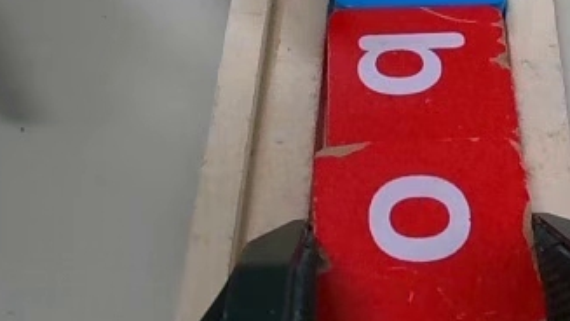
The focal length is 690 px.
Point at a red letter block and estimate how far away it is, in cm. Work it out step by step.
Pixel: (412, 74)
Edges: (326, 77), (509, 71)
Span in the image = √((509 − 326)² + (77 − 71)²) = 183 px
Physical span ≈ 3.1 cm
Depth = focal length × physical span / span in the image = 690 × 3.1 / 183 = 11.7 cm
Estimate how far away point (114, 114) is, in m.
0.13
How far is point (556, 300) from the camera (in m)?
0.08
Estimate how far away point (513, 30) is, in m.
0.13
